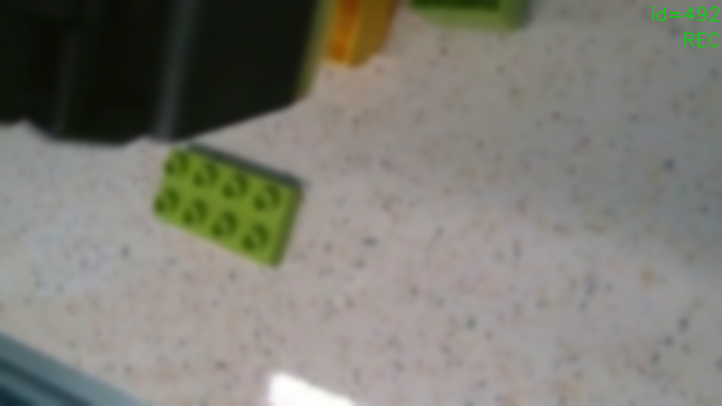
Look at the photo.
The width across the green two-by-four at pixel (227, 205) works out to 0.030 meters.
